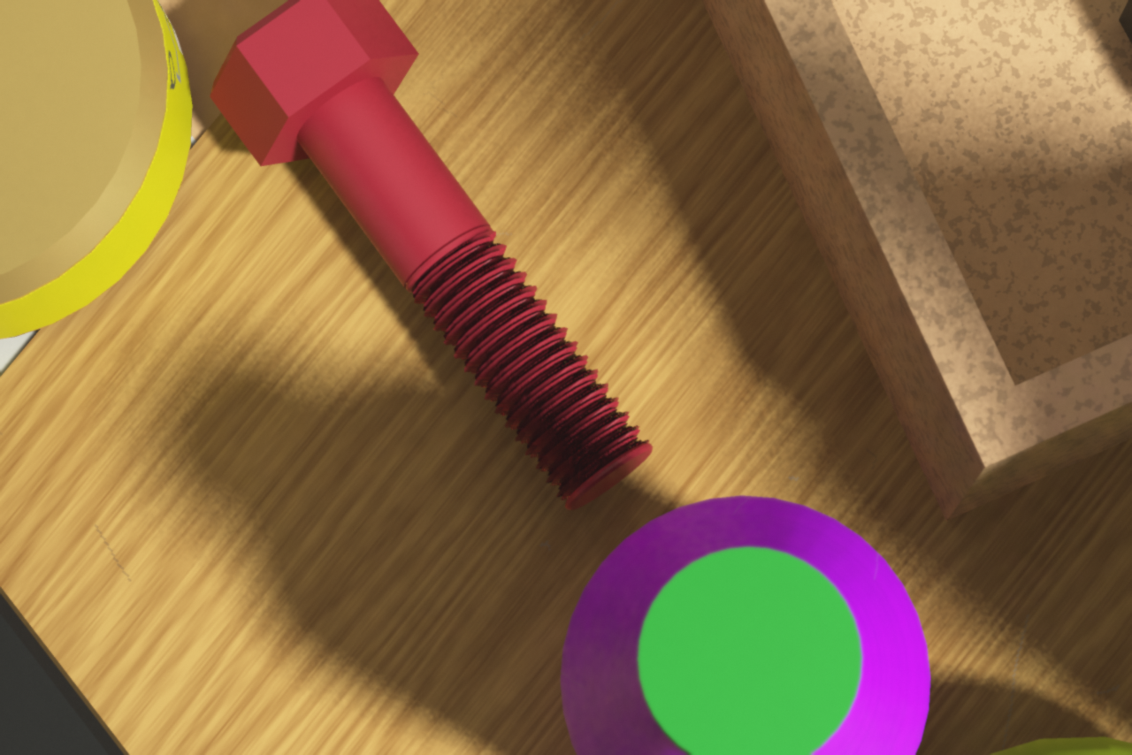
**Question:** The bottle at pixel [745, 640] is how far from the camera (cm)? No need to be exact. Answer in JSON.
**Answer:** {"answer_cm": 40}

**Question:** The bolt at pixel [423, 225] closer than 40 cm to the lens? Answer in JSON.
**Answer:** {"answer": false}

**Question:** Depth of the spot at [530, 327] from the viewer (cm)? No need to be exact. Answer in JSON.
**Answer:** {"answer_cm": 53}

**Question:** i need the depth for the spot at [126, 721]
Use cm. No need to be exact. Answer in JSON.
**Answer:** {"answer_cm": 54}

